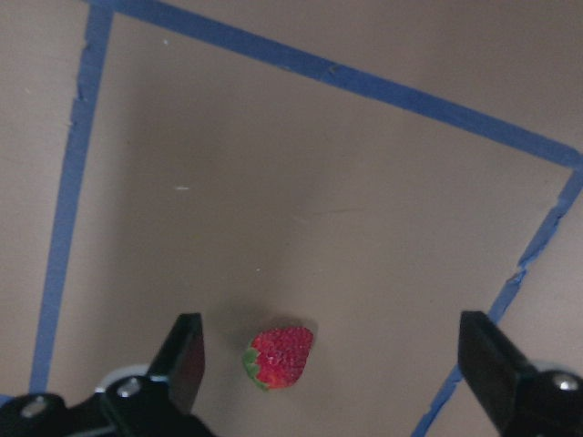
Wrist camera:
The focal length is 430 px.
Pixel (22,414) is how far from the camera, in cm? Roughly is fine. Its depth is about 9 cm.
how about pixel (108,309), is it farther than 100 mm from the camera Yes
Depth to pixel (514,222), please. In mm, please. About 220 mm.
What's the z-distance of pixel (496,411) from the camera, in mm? It's roughly 115 mm from the lens.
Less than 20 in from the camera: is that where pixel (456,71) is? Yes
